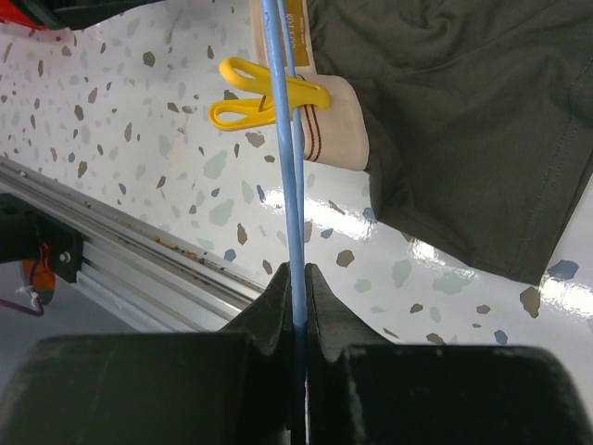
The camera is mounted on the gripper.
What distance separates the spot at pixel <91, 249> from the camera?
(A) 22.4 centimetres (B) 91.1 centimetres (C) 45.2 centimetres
C
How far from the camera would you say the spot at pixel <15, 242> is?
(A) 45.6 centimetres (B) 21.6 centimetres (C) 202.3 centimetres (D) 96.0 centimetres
A
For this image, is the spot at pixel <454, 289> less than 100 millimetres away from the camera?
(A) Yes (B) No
B
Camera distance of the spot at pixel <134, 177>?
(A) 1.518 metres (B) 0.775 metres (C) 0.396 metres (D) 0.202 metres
C
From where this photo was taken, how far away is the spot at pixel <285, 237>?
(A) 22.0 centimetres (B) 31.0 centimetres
B
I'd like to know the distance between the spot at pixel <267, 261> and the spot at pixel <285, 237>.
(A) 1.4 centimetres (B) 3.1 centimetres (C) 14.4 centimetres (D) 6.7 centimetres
B
